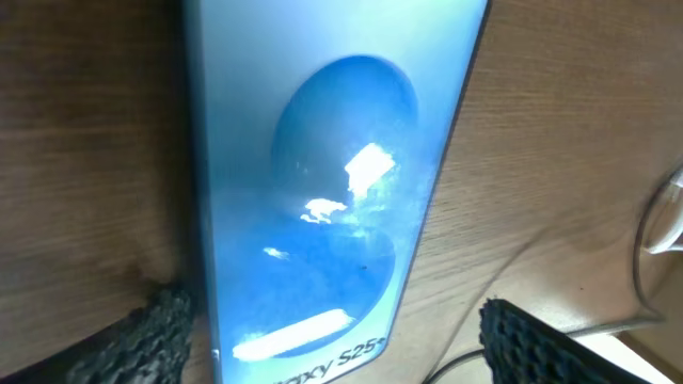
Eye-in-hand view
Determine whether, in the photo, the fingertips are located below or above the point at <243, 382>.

The fingertips appear above the point at <243, 382> in the photo.

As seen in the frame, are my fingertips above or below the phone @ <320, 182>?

The fingertips appear below the phone @ <320, 182> in the frame.

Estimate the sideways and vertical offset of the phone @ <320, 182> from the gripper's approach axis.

Move the gripper 0.5 centimeters left and 3.4 centimeters up.

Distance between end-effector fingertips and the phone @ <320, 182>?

Looks like 3.7 centimeters.

